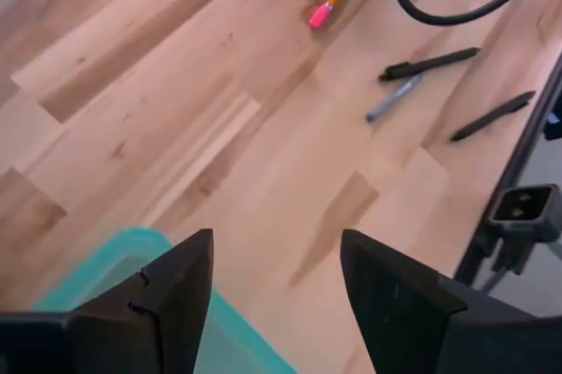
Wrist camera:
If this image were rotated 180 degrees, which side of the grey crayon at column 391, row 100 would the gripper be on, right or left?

right

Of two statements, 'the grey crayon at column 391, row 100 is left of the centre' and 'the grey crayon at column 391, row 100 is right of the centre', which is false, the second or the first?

the first

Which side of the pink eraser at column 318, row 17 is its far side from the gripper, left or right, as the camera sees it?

right

